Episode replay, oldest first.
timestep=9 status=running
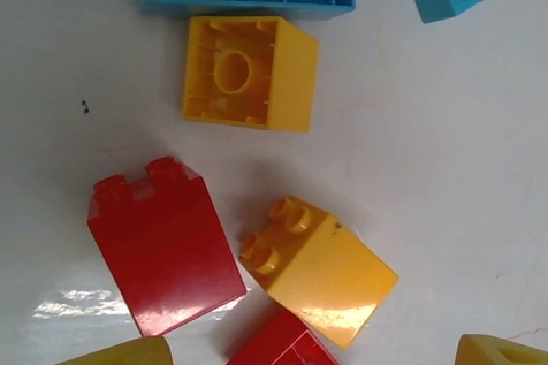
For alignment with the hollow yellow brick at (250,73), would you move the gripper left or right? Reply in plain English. Confirmed: left.
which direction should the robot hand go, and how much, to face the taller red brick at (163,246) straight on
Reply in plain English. I'd say 4.0 cm left and 0.6 cm up.
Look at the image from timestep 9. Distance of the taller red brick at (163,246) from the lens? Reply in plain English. Roughly 12.2 cm from the viewpoint.
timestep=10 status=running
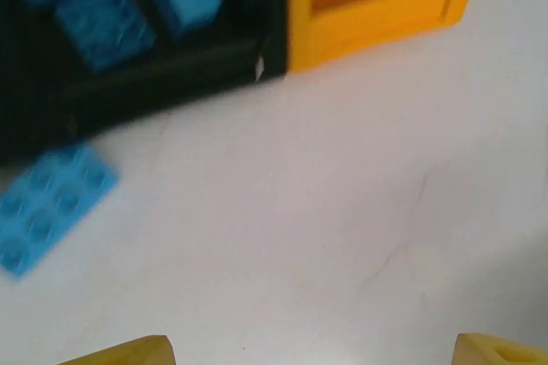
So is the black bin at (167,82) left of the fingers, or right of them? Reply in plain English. left
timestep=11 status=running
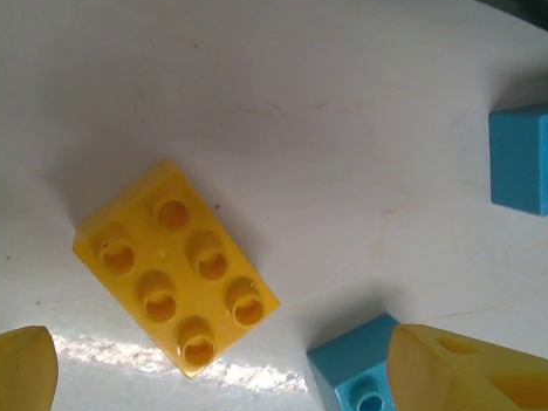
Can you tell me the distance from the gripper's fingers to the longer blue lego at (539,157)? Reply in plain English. About 11.3 cm from the longer blue lego at (539,157).
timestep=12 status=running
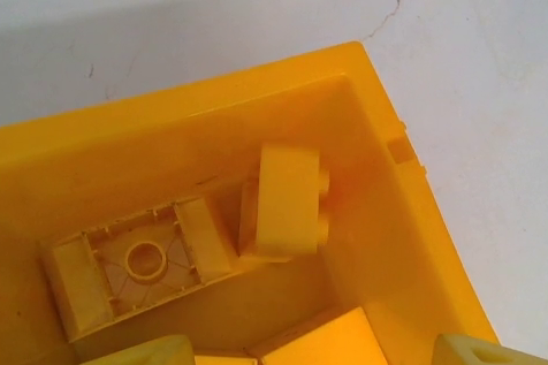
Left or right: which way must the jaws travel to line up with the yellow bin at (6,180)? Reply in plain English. Left, that's it.
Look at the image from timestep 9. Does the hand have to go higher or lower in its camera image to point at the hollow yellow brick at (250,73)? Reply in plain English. The answer is up.
